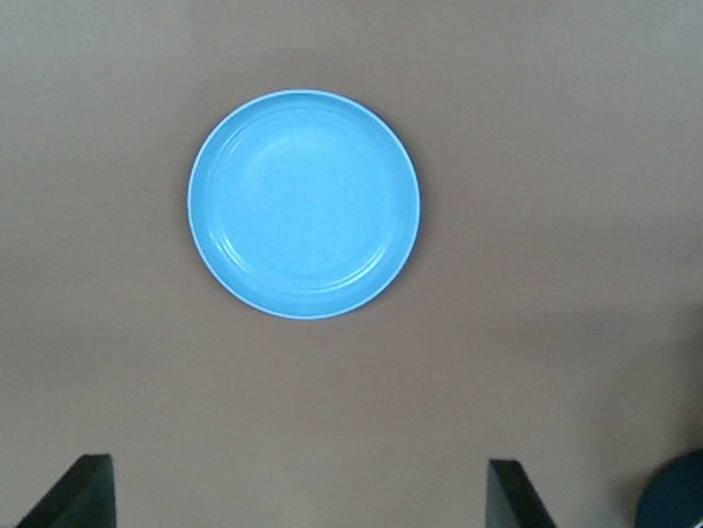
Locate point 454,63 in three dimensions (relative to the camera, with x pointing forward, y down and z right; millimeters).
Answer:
(534, -171, 88)

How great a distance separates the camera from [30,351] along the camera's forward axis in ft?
2.005

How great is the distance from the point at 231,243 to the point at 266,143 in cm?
9.5

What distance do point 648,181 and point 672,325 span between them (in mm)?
140

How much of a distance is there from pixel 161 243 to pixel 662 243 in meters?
0.455

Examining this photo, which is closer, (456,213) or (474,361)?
(456,213)

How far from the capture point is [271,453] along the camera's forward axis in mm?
635

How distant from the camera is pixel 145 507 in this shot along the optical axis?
65.4 cm

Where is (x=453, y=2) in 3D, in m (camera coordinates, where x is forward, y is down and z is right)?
(0.520, -0.218, 0.085)

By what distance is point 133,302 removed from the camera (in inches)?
23.45

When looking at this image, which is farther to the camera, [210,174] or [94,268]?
[94,268]

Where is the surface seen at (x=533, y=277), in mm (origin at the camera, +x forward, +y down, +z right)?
(582, 13, 166)

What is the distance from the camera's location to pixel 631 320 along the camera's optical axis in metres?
0.591

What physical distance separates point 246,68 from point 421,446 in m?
0.393

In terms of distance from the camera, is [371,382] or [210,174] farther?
[371,382]

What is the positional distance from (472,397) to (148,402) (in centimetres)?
31.6

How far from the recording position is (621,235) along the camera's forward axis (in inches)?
22.45

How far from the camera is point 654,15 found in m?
0.521

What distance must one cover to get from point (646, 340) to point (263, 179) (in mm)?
385

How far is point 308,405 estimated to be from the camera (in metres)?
0.621

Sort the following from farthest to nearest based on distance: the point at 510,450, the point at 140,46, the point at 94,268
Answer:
the point at 510,450 → the point at 94,268 → the point at 140,46

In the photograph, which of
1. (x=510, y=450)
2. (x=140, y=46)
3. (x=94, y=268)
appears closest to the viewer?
(x=140, y=46)

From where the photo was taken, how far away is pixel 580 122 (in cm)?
54.5
